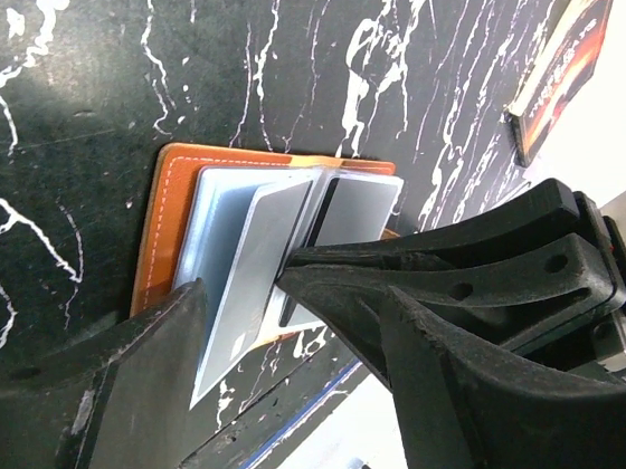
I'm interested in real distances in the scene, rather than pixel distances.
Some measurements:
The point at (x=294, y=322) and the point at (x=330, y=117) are four inches apart.
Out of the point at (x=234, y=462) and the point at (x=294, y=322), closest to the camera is the point at (x=294, y=322).
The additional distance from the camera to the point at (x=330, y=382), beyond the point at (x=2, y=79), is eleven inches.
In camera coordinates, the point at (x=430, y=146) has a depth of twelve inches.
